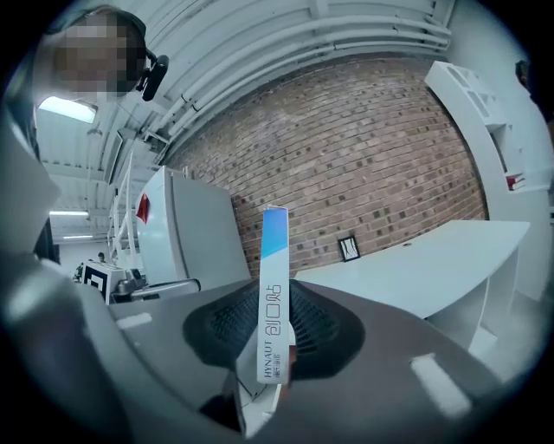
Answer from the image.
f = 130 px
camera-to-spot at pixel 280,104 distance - 97 centimeters.
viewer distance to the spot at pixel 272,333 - 8 centimeters.
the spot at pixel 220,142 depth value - 119 centimeters.
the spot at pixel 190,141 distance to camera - 140 centimeters.
